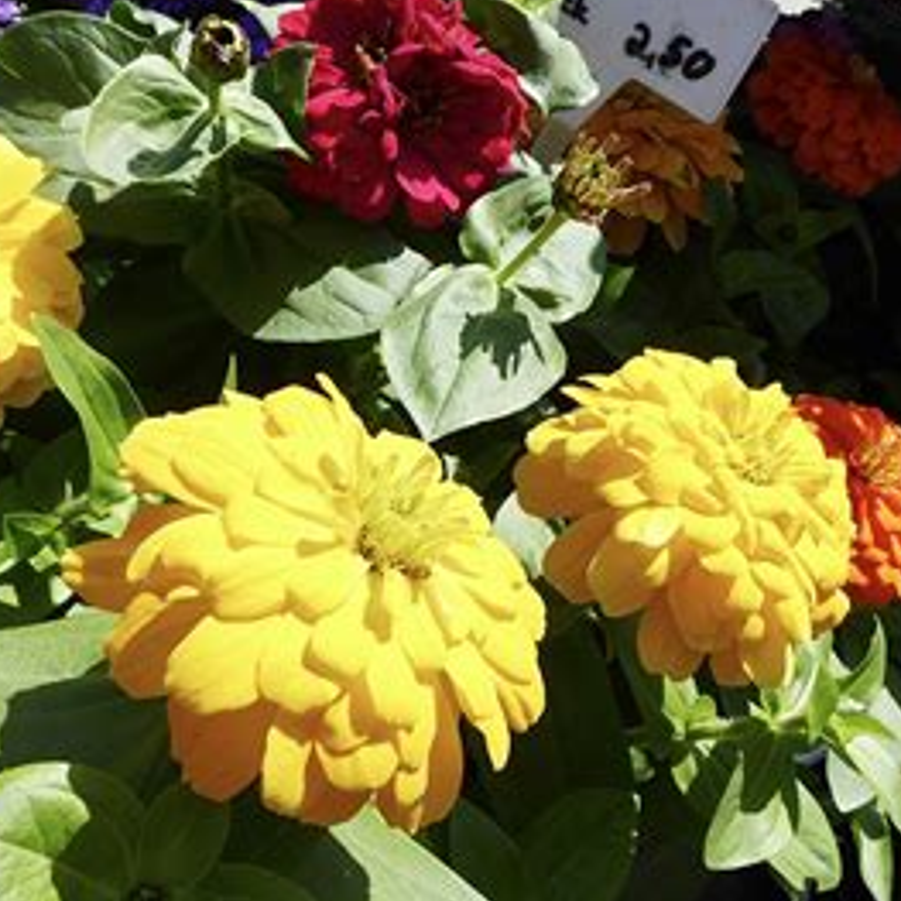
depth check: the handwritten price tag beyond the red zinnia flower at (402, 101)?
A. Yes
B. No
A
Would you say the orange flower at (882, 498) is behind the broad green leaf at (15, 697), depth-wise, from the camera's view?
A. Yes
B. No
A
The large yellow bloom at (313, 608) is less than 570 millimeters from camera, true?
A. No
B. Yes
B
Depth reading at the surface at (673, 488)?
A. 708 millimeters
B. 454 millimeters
B
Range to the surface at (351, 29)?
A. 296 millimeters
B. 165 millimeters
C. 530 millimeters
C
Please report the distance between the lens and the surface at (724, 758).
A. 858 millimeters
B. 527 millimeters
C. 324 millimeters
B
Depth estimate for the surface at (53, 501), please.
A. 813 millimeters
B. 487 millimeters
B
